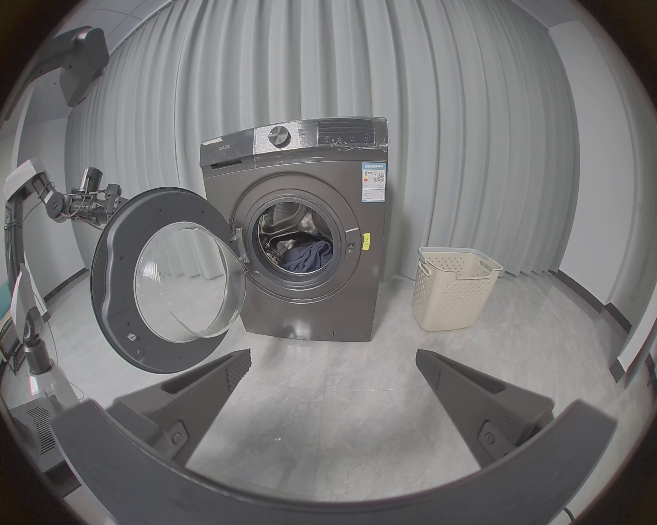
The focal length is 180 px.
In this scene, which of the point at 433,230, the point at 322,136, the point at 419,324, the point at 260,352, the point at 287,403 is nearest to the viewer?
the point at 322,136

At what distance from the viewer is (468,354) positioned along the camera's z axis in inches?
24.32

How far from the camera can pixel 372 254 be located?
0.556m

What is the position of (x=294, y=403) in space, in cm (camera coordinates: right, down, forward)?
(-12.3, 49.4, 50.9)

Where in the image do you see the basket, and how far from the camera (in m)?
(454, 286), 0.651 m

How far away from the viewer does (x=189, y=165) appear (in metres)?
0.918

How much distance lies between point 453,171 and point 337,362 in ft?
4.004

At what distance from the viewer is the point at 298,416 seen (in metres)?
0.466

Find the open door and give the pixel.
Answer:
(165, 280)

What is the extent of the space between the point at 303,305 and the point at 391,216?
0.721 meters

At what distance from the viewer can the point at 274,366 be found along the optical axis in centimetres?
64.8

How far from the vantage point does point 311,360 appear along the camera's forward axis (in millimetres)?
679

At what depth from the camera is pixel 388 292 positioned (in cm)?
109.7

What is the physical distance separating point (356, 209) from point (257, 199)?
0.306 m

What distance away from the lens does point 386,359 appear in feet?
2.182

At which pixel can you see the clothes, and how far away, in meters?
(306, 256), 0.744 meters

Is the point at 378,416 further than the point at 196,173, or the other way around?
the point at 196,173

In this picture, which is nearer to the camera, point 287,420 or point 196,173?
point 287,420

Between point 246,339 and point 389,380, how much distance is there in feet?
2.172

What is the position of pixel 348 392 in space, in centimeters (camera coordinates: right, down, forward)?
(7.0, 47.0, 54.8)
